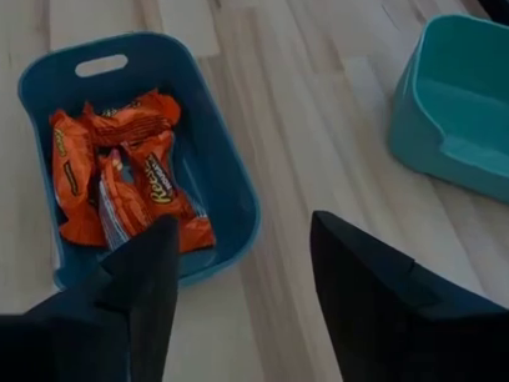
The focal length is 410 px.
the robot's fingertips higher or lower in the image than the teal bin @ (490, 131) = lower
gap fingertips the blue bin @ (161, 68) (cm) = 18.3
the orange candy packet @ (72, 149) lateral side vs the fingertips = left
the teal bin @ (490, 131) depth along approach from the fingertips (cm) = 19.4
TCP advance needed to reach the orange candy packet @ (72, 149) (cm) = 12.1
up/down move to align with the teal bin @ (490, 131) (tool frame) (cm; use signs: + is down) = 3.0
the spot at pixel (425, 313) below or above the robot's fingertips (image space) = below
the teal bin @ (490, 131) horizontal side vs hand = right
